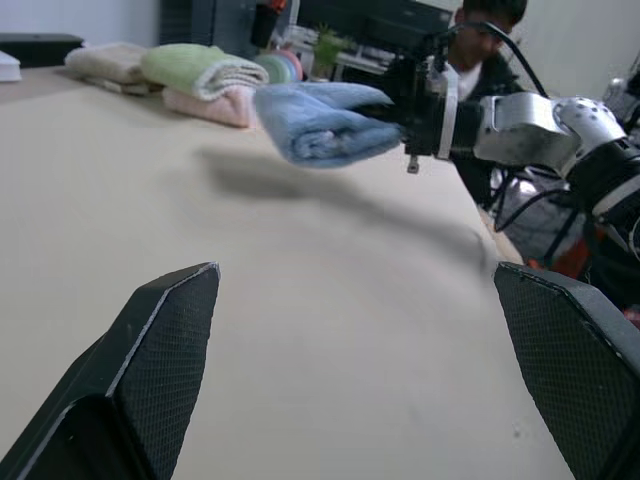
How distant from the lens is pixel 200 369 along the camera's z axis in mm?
88

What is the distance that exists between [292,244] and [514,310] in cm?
24.4

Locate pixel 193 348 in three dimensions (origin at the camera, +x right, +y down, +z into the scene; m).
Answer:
(-0.027, 0.023, 0.085)

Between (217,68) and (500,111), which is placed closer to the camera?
(500,111)

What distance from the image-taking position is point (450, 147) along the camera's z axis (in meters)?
0.393

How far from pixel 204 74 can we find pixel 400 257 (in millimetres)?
371

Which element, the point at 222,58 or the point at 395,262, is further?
the point at 222,58

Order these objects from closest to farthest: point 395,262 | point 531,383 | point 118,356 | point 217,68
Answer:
point 118,356 → point 531,383 → point 395,262 → point 217,68

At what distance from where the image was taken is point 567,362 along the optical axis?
73 millimetres

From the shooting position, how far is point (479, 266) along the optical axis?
14.96 inches

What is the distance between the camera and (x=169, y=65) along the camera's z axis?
0.539m

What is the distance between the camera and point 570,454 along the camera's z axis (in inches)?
2.76

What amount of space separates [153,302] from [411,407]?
0.180 m

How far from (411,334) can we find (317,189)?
0.221 meters

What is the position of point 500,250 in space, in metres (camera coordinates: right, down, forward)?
(0.197, 0.010, 0.427)

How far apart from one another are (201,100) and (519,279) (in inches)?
21.32

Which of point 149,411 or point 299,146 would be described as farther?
point 299,146

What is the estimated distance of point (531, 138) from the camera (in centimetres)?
36.0

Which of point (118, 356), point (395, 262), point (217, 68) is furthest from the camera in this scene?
point (217, 68)

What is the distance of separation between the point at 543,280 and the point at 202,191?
33.6 cm

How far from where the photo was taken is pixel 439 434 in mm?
202

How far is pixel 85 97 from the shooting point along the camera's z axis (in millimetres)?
535

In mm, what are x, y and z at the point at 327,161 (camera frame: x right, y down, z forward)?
(8, -83, 407)
